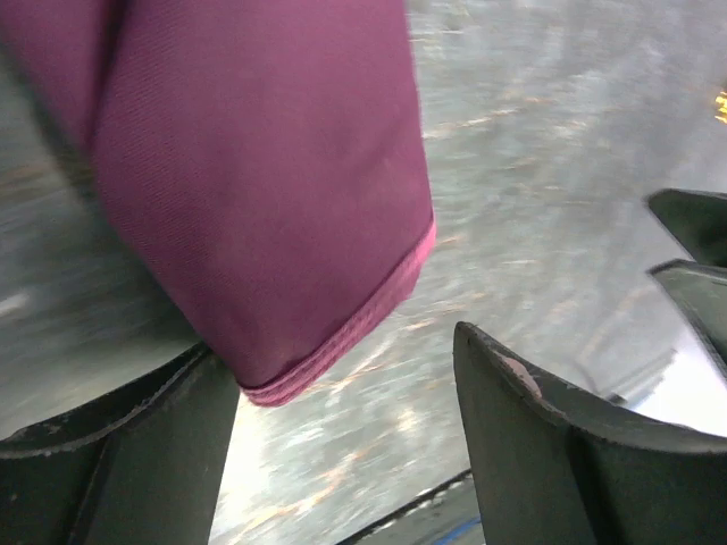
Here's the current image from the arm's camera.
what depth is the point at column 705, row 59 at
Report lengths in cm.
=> 31
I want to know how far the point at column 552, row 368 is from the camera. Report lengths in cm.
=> 36
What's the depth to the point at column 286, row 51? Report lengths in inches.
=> 4
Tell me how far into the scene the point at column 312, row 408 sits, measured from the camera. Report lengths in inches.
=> 8
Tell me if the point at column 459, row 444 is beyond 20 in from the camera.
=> No
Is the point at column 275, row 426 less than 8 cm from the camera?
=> No
